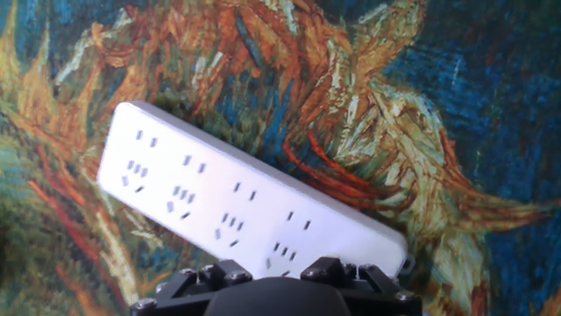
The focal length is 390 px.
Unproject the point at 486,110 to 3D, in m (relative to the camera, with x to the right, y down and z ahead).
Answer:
(0.149, -0.014, 0.225)

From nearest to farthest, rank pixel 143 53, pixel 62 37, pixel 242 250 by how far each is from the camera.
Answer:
1. pixel 242 250
2. pixel 143 53
3. pixel 62 37

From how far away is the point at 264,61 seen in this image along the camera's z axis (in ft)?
0.931

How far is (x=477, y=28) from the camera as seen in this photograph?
0.224m

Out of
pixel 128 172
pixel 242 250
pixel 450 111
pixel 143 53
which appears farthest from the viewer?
pixel 143 53

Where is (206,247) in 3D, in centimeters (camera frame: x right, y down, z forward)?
(-5.2, 9.7, 27.8)

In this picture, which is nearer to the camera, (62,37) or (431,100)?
(431,100)

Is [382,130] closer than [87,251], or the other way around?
[382,130]

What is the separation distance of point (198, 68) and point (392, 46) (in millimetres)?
168

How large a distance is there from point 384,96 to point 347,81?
0.031 meters

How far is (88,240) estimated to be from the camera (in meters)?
0.382

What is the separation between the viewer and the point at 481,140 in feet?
0.747

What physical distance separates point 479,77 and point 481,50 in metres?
0.018

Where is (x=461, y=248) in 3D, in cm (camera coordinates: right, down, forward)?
(14.2, 8.6, 23.8)

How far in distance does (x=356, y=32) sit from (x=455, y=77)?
0.256ft

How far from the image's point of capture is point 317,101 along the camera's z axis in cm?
26.8

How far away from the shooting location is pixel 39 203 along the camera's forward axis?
40.7cm

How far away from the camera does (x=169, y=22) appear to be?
317 mm

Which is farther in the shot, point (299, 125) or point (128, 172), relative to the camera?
point (128, 172)

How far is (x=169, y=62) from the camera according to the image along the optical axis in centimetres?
32.0

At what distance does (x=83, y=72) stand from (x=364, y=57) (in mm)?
287

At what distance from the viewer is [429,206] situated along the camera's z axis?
0.797 ft

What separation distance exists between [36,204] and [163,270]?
191mm
